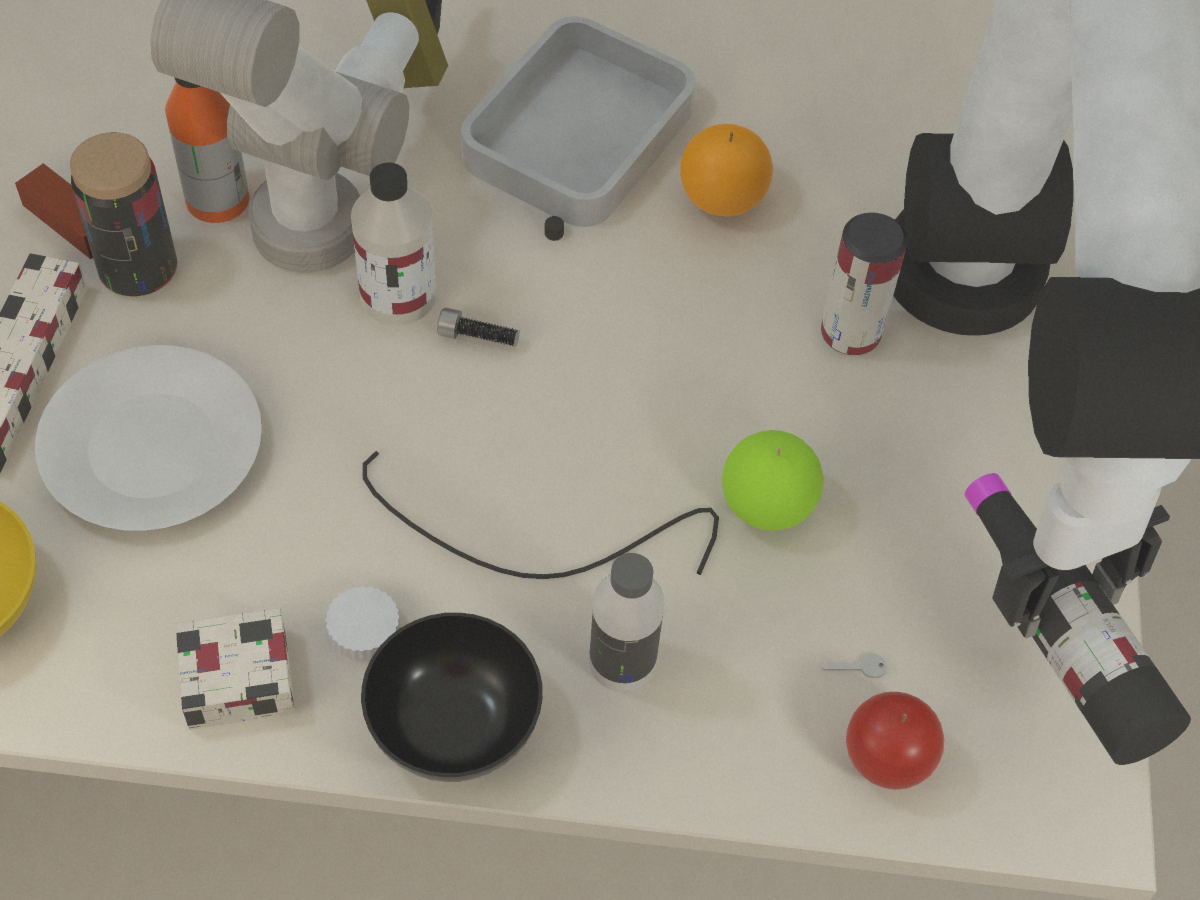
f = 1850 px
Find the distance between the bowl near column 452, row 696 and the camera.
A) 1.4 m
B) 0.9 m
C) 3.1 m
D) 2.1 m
A
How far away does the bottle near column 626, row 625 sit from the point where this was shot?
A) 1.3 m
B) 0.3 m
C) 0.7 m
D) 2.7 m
A
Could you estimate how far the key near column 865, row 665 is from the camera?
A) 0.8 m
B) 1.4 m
B
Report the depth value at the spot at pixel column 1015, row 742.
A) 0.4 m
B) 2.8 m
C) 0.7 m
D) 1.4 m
D
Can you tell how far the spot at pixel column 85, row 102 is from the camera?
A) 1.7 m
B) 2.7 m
A
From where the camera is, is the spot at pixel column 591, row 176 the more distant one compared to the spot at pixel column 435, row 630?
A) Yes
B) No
A
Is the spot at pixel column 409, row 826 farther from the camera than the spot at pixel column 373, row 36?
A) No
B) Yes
B
